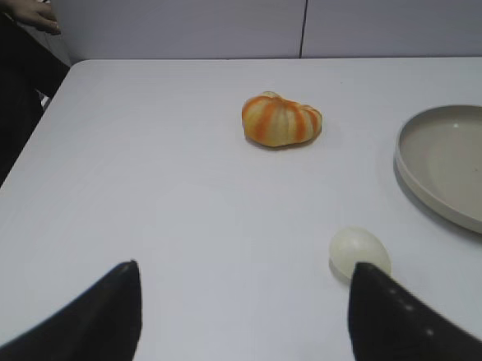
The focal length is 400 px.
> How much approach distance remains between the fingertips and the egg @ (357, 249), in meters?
0.223 meters ahead.
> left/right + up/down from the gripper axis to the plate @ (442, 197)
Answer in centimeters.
To center the plate @ (442, 197) on the tool axis, the gripper moves 22.6 centimeters to the right and 10.5 centimeters down.
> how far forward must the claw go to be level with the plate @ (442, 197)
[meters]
0.319 meters forward.
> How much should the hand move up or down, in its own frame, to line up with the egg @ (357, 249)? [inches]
The up/down offset of the egg @ (357, 249) from the tool axis, in gripper coordinates, is 4.6 inches down.
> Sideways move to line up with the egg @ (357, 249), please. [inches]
Maybe 4.2 inches to the right.
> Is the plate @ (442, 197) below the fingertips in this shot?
No.
